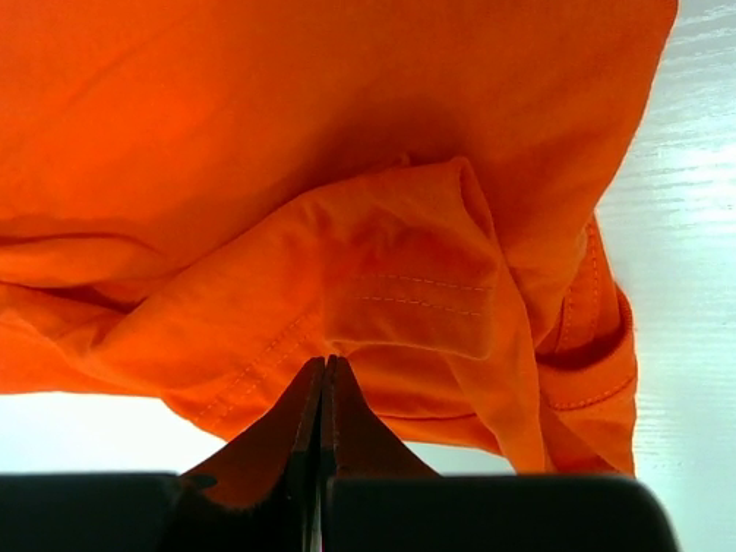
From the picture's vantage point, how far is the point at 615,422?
0.681 feet

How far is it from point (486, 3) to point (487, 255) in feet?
0.204

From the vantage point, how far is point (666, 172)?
6.61 inches

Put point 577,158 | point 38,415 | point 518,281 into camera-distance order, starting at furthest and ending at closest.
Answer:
point 38,415 → point 518,281 → point 577,158

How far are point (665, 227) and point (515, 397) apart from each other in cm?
6.9

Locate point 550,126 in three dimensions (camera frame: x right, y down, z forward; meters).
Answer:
(0.046, -0.038, 0.149)

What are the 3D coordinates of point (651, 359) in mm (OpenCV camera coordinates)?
(100, 30, 206)

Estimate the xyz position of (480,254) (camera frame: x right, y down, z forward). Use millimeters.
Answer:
(30, -6, 155)

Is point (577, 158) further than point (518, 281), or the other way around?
point (518, 281)

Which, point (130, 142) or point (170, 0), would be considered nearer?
point (170, 0)

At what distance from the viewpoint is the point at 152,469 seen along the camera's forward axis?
34.3 centimetres

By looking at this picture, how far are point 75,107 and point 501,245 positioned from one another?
0.495 feet

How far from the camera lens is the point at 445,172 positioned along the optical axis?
148 millimetres

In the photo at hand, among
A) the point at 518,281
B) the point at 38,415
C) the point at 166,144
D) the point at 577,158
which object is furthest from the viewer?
the point at 38,415

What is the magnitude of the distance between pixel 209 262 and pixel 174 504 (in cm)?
16.4

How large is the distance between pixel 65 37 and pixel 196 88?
47 mm

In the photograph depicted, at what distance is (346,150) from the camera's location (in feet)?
0.589

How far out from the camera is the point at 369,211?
163mm

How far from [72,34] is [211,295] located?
94mm

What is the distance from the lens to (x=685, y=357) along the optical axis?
0.662 feet

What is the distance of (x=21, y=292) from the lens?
239mm

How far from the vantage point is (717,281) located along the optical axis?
0.600 feet
